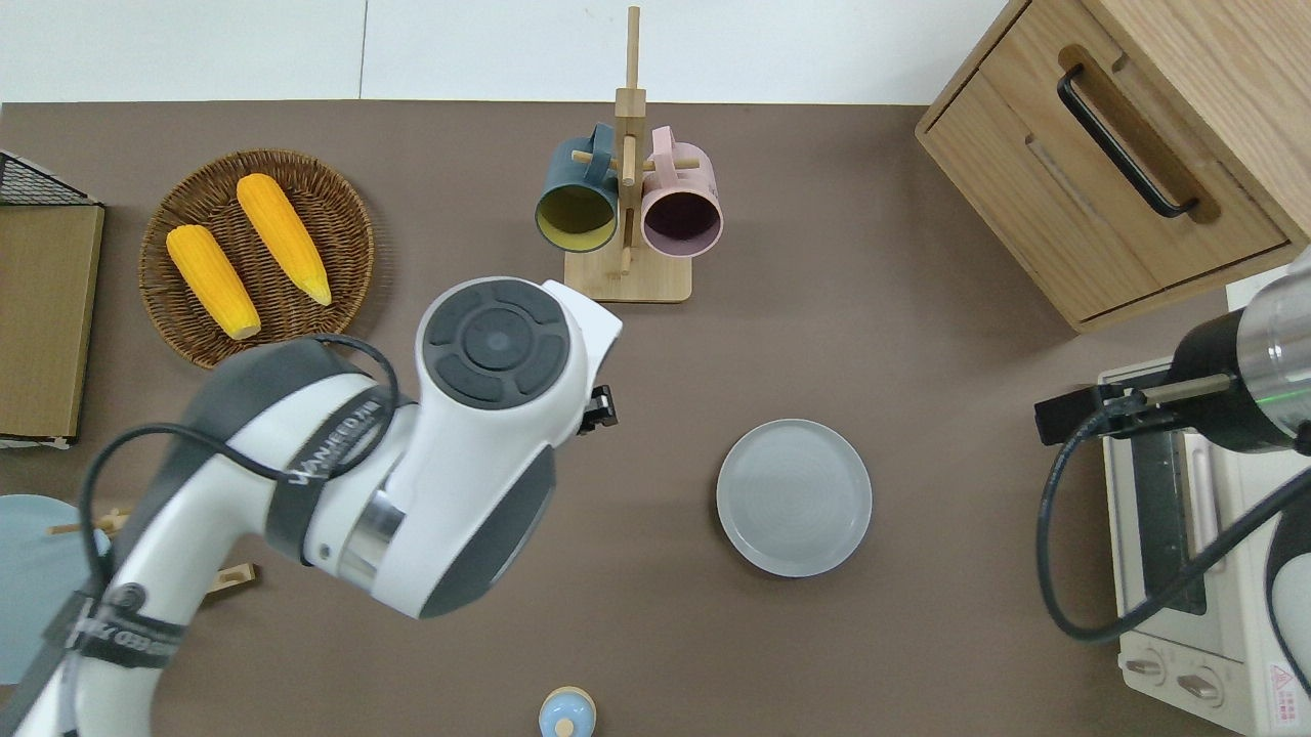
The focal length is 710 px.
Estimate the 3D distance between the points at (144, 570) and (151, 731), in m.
0.082
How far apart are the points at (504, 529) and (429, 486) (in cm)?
4.4
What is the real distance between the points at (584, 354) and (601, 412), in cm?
21.0
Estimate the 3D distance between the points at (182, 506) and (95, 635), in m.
0.060
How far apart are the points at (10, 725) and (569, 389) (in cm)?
26.6
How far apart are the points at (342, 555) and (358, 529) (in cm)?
1.9
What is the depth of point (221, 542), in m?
0.356
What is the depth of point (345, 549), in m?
0.342
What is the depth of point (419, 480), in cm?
33.1
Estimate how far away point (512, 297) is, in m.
0.339
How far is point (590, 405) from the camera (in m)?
0.576
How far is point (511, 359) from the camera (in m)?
0.326
